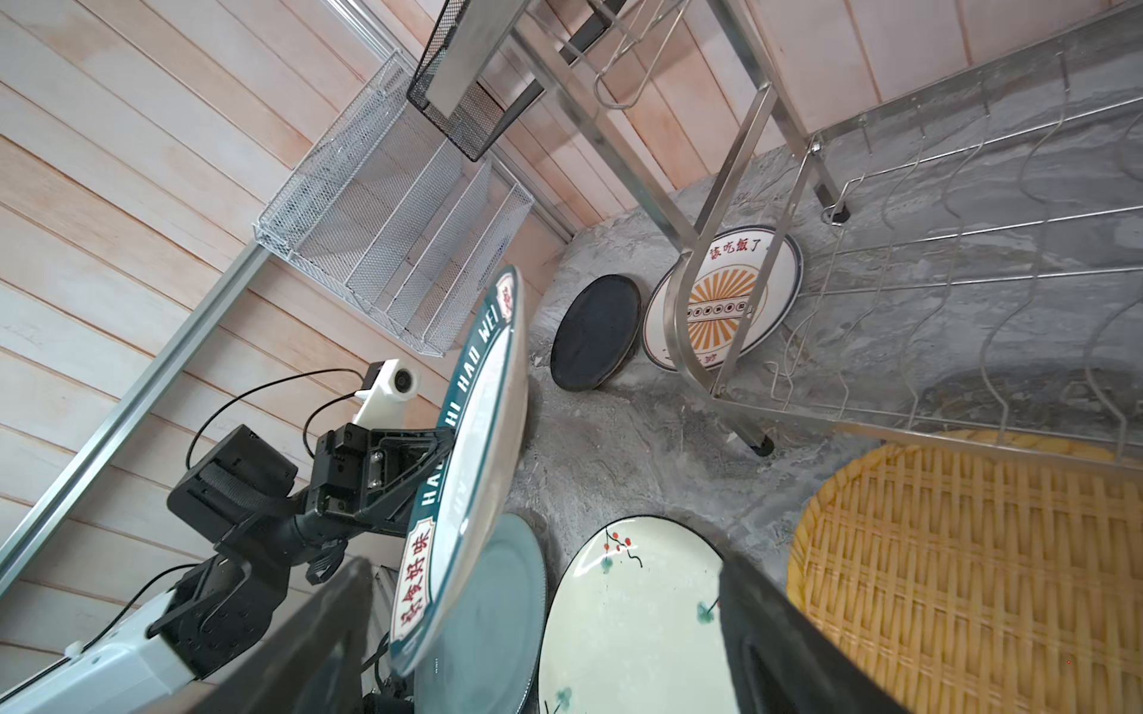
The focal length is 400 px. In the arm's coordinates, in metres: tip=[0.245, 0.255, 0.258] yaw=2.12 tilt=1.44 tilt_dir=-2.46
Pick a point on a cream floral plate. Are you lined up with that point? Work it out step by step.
Cream floral plate: pixel (633, 653)
Where the gripper would land if lowered vertically: below the image
Gap right in the image ≈ -0.139 m
Gap up in the image ≈ 0.066 m
Image right, in the arm's axes = (cos(yaw), sin(yaw)) = (cos(2.12), sin(2.12)) = (-0.522, 0.853)
Image up, in the arm's axes = (-sin(yaw), cos(yaw)) = (-0.853, -0.522)
Move = gap right × image right + gap up × image up = -0.139 × (-0.522, 0.853) + 0.066 × (-0.853, -0.522) = (0.016, -0.153) m
New position = tip + move = (0.245, 0.255) + (0.016, -0.153) = (0.261, 0.102) m
Length of the move = √(0.016² + (-0.153)²) = 0.154 m
Lined up (within 0.02 m)? 0.154 ≥ 0.02, so no
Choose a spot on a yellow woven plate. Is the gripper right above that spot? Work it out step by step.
Yellow woven plate: pixel (966, 566)
Where the gripper would land if lowered vertically: below the image
Gap right in the image ≈ 0.074 m
Gap up in the image ≈ 0.052 m
Image right, in the arm's axes = (cos(yaw), sin(yaw)) = (cos(2.12), sin(2.12)) = (-0.522, 0.853)
Image up, in the arm's axes = (-sin(yaw), cos(yaw)) = (-0.853, -0.522)
Move = gap right × image right + gap up × image up = 0.074 × (-0.522, 0.853) + 0.052 × (-0.853, -0.522) = (-0.083, 0.036) m
New position = tip + move = (0.245, 0.255) + (-0.083, 0.036) = (0.162, 0.291) m
Length of the move = √((-0.083)² + 0.036²) = 0.090 m
Lined up (within 0.02 m)? 0.090 ≥ 0.02, so no
